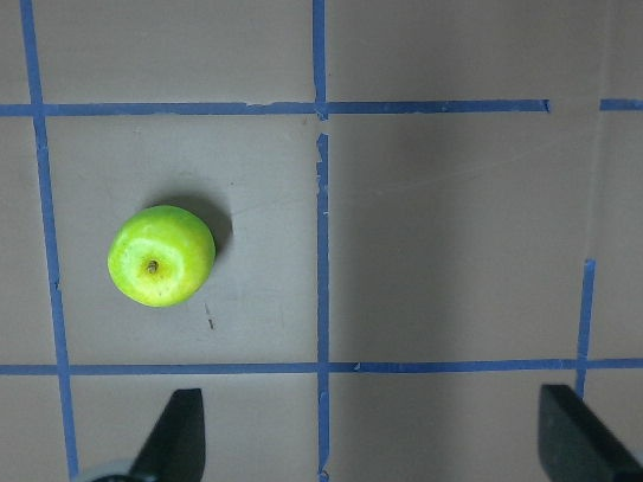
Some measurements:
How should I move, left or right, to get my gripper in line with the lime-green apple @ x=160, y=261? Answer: left
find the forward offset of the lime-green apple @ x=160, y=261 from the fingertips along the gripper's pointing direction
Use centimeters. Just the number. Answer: 26.2
